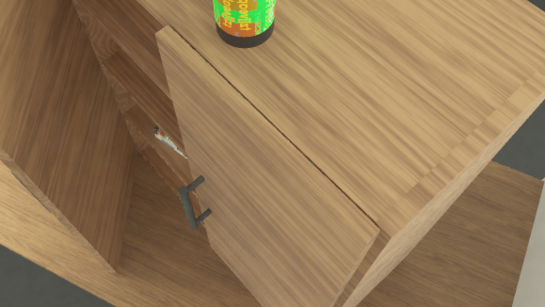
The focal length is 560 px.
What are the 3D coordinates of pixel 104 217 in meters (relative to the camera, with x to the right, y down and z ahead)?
(-0.269, 0.102, 0.883)

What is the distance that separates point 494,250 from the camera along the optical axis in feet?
3.34

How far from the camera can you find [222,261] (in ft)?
3.27

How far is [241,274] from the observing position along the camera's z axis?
3.027ft

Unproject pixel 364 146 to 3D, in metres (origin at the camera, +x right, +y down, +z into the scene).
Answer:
(0.066, -0.005, 0.408)

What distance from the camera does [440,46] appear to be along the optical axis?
0.45m

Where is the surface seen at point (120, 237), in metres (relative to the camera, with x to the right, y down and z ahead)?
(-0.272, 0.151, 0.990)

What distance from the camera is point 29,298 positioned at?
5.521 ft

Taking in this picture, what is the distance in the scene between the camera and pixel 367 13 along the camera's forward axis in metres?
0.46

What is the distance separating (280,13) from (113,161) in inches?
21.33

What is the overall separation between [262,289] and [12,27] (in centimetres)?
51.9

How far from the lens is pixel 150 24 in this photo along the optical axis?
63.9 centimetres

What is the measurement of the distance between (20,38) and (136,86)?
241mm

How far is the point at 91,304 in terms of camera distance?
1.68 metres

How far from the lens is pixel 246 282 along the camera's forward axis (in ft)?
3.09
